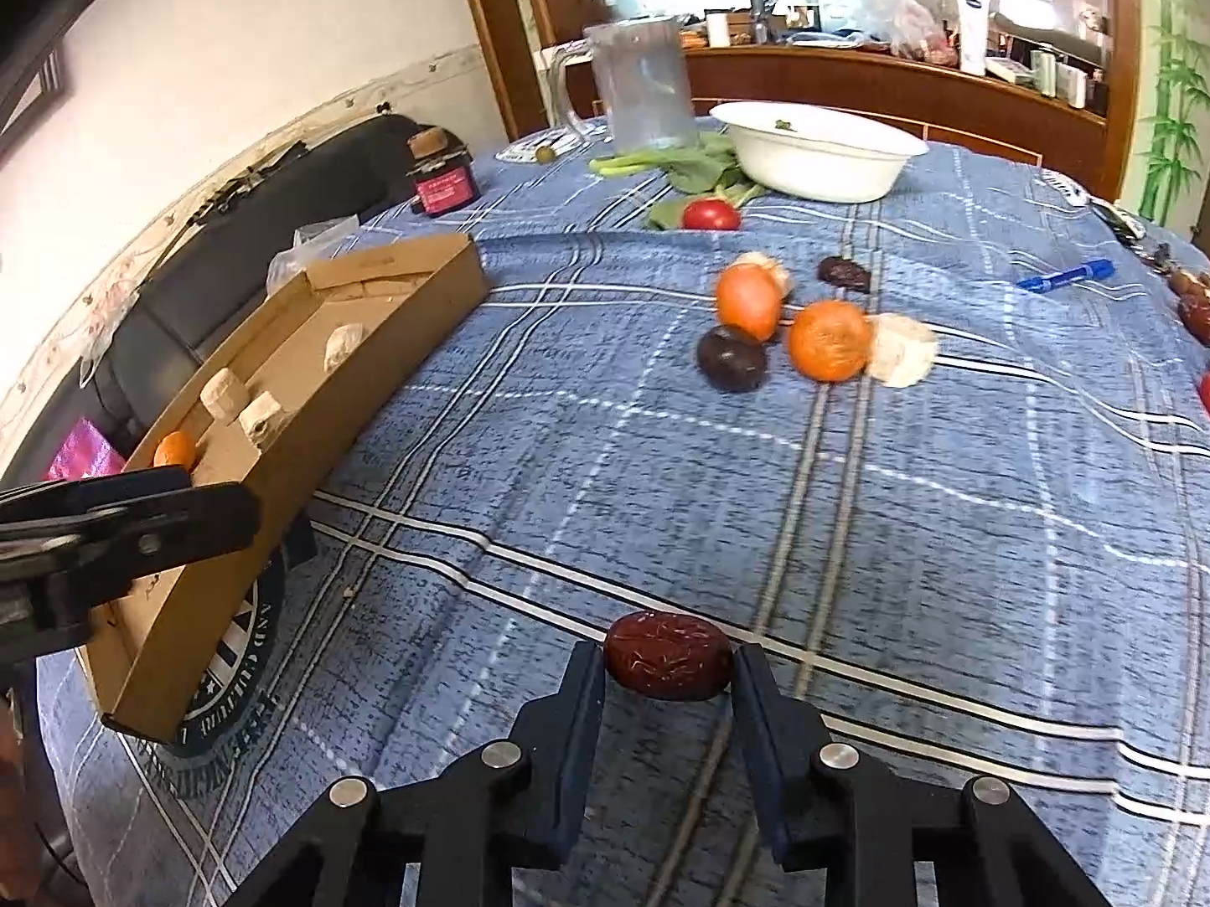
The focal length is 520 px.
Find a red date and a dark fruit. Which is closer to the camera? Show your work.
Red date: pixel (668, 654), depth ≈ 11.2 cm
Dark fruit: pixel (731, 358), depth ≈ 17.9 cm
Depths: 11.2 < 17.9
Answer: red date
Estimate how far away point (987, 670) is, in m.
0.117
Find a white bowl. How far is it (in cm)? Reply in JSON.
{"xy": [813, 150], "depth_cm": 24.3}
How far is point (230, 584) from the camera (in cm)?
15.9
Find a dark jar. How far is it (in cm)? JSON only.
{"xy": [442, 185], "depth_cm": 37.4}
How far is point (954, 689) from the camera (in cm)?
11.5
